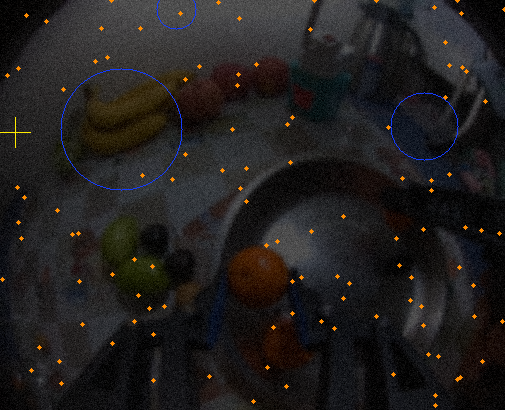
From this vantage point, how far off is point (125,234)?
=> 5.8 inches.
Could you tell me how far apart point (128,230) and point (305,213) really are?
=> 6.8 inches.
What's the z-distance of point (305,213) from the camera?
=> 7.5 inches.
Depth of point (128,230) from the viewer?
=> 6.0 inches.
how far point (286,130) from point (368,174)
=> 5.1 inches.
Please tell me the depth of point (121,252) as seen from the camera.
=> 5.5 inches.
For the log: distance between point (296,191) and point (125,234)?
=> 6.6 inches.
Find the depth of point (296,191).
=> 7.4 inches.
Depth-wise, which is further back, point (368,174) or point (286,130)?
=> Point (286,130).
